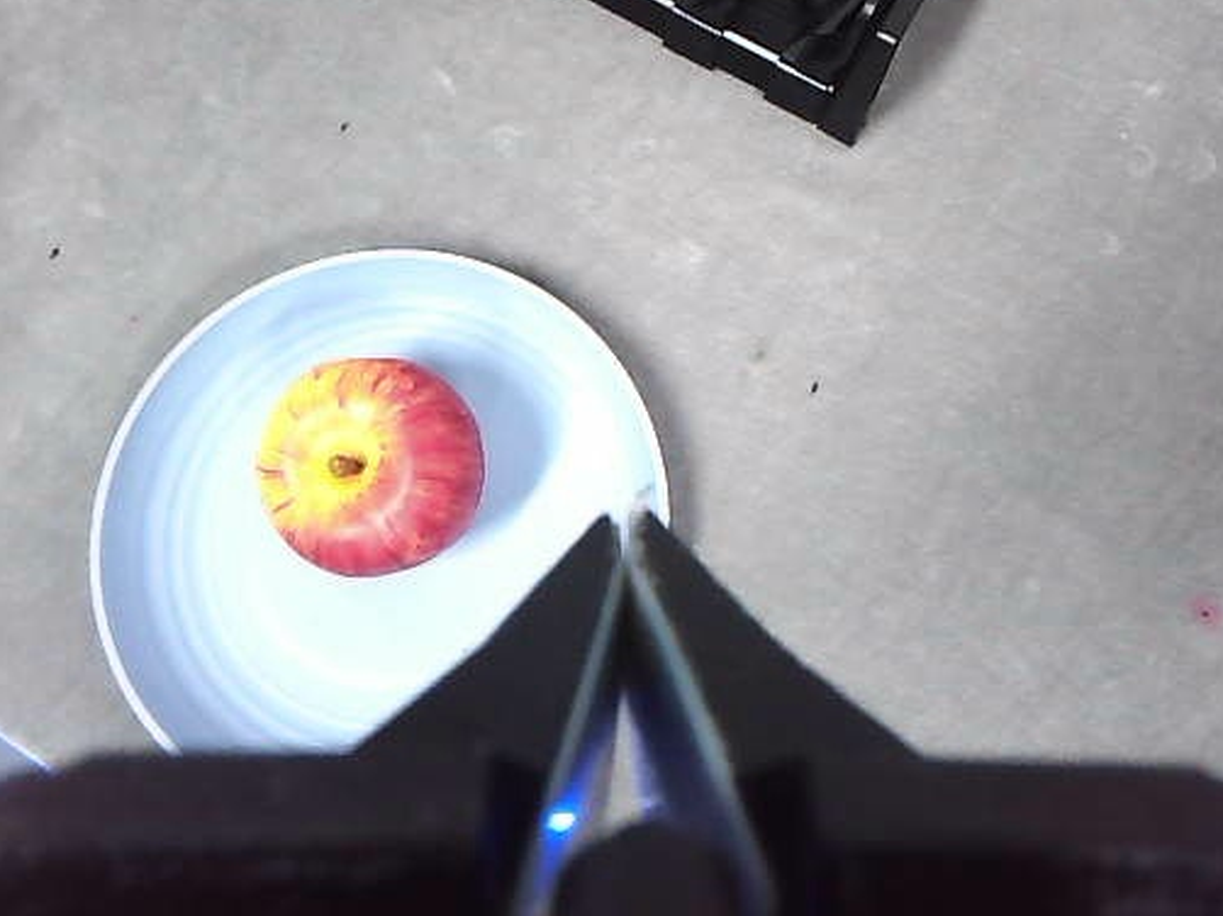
<question>the apple how wide
I need it in inches. Roughly is fine.</question>
<answer>About 3 inches.</answer>
<question>What is the distance between the camera and the apple (inches)? Roughly is fine.</question>
<answer>Looks like 14 inches.</answer>
